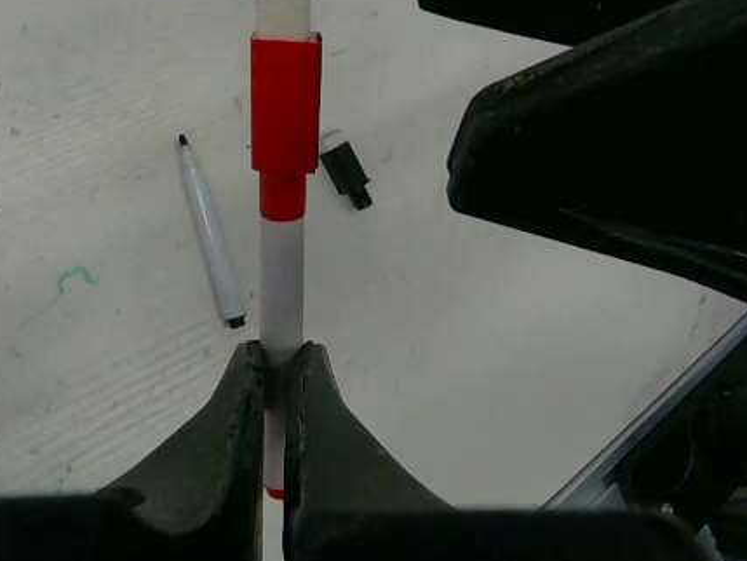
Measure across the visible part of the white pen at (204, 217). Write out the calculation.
Physical size ≈ 8.8 cm
Edges: (180, 137), (238, 329)
Size in pixels = sqrt((238 - 180)^2 + (329 - 137)^2) = 201 px
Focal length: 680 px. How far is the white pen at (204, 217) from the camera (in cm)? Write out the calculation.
Distance = focal length * physical size / size in pixels = 680 * 8.8 / 201 = 29.8 cm
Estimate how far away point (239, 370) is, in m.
0.122
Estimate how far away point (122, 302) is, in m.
0.283
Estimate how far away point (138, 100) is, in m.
0.293
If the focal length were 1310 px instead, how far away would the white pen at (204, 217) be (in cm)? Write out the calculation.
Distance = focal length * physical size / size in pixels = 1310 * 8.8 / 201 = 57.4 cm
